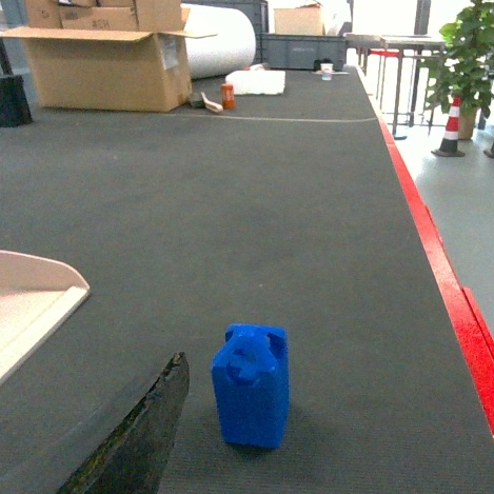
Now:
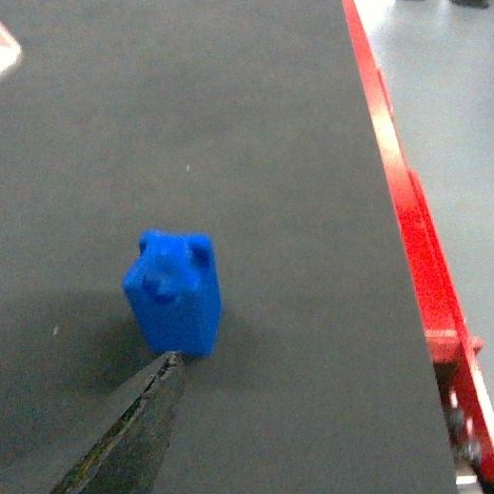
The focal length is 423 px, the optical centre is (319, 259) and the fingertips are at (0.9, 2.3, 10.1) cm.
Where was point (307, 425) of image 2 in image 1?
out of view
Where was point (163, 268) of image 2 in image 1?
[246, 351]
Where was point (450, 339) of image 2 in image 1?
out of view
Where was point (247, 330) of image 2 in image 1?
[313, 425]
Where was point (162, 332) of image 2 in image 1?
[237, 420]
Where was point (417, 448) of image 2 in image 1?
out of view
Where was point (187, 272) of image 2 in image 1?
[266, 355]
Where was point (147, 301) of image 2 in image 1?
[229, 384]
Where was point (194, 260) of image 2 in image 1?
[272, 347]
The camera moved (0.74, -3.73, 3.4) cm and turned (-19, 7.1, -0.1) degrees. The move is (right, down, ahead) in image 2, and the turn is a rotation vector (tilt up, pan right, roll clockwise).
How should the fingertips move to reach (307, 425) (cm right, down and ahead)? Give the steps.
Same point in image 1: out of view, so can't triangulate
Estimated depth ~ 27.7 cm
Right of the camera = (x - centre x) * depth / focal length = (307 - 319) * 27.7 / 423 = -0.8 cm
Down from the camera = (y - centre y) * depth / focal length = (425 - 259) * 27.7 / 423 = 10.9 cm
Offset = (right, down, depth) - fingertips = (-0.8, 10.9, 27.7) - (0.9, 2.3, 10.1) = (-1.7, 8.6, 17.6) cm
Is that point where the fingertips would close? no
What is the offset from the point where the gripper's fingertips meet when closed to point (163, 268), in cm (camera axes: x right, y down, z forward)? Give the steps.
Same point in image 1: (246, 351)
Lens distortion: small
Corrected for the turn = (246, 351) rotated by (19, -7.1, 0.1) degrees = (192, 209)
Parallax in y = 209 - 268 = -59 px
Pixels from centre = 209 - 259 = -50 px
Depth = (focal length * move down - pixels from centre * move ahead) / parallax = (423 * (-3.73) - (-50) * 3.4) / (-59) = (-1577.79 - (-170)) / (-59) = -1407.79 / (-59) = 23.9 cm
Right of the camera = (x - centre x) * depth / focal length = (163 - 319) * 23.9 / 423 = -8.8 cm
Down from the camera = (y - centre y) * depth / focal length = (268 - 259) * 23.9 / 423 = 0.5 cm
Offset = (right, down, depth) - fingertips = (-8.8, 0.5, 23.9) - (0.9, 2.3, 10.1) = (-9.7, -1.8, 13.8) cm
Is that point where the fingertips would close? no
